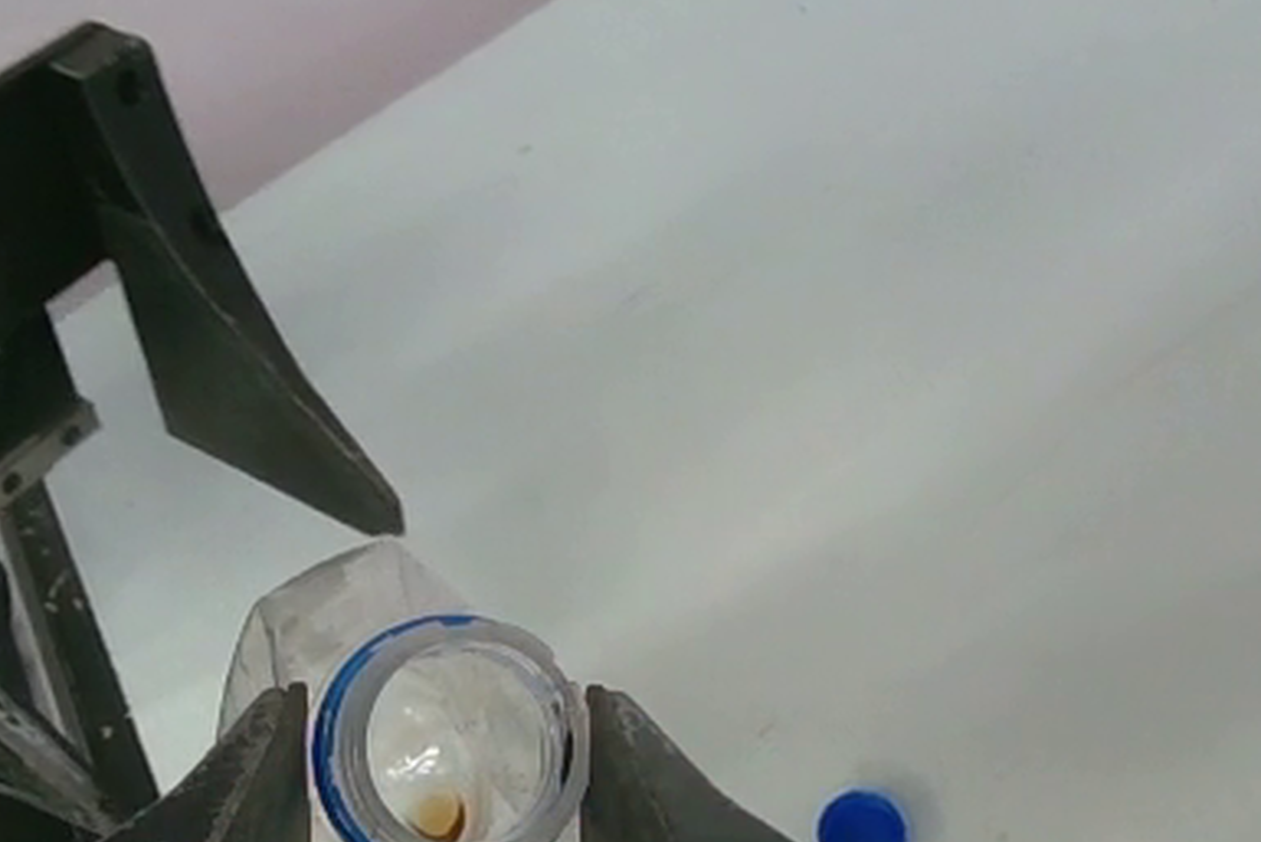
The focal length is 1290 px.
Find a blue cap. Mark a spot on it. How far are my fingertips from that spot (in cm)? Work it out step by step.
Where the fingertips would meet: pixel (449, 717), depth: about 14.9 cm
Blue cap: pixel (863, 833), depth: about 45.8 cm
Ahead = object depth - fingertip depth = 45.8 - 14.9 = 30.9 cm
Right of the fingertips: about 14.5 cm
Down from the fingertips: about 7.7 cm
Straight-line distance = sqrt(ahead^2 + right^2 + down^2) = sqrt(30.9^2 + 14.5^2 + 7.7^2) = 35.0 cm
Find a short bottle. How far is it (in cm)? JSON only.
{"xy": [450, 735], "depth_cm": 14.3}
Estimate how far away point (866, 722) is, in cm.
48.4
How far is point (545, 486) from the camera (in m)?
0.594
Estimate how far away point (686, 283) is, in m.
0.629
